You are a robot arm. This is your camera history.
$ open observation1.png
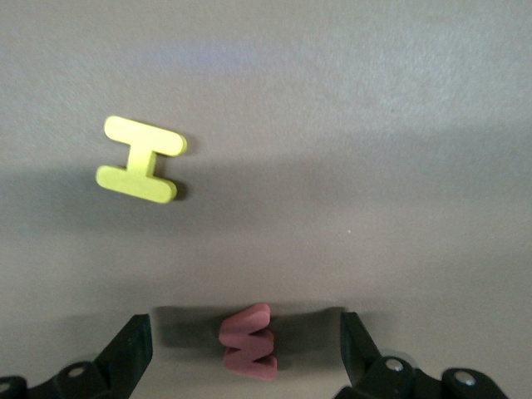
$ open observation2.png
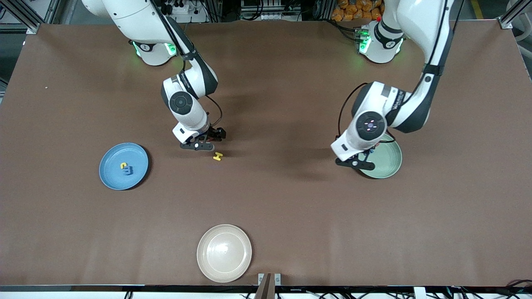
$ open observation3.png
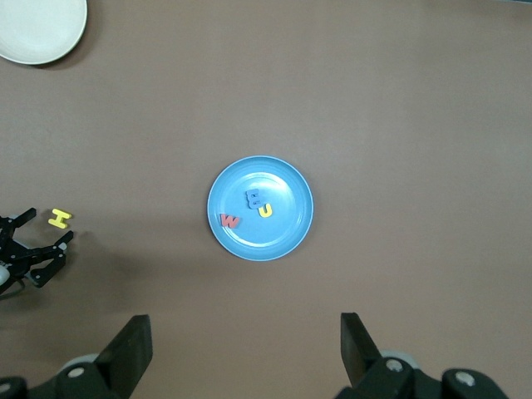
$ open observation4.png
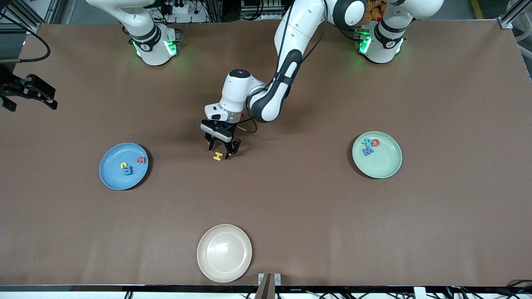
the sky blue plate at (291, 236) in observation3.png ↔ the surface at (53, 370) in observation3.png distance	0.530 m
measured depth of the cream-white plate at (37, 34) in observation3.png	0.571 m
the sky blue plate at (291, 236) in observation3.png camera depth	0.619 m
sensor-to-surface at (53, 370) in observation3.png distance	0.618 m
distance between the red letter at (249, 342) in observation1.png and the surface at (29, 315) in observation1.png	0.107 m
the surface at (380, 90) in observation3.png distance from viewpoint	0.624 m
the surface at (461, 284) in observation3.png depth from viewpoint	0.660 m
